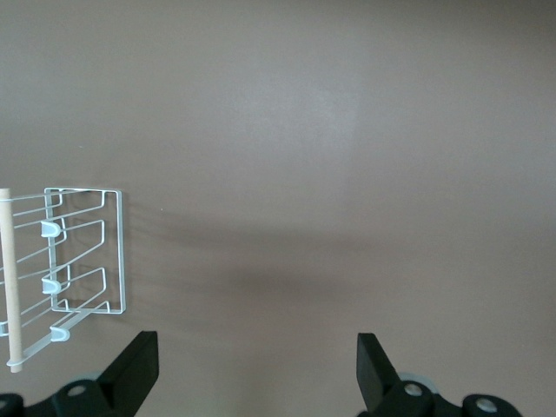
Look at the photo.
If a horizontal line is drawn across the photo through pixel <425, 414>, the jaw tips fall above it.
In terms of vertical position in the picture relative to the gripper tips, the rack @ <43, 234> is further up.
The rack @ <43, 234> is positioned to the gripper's left.
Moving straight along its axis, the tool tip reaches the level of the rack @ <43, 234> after 28.3 cm.
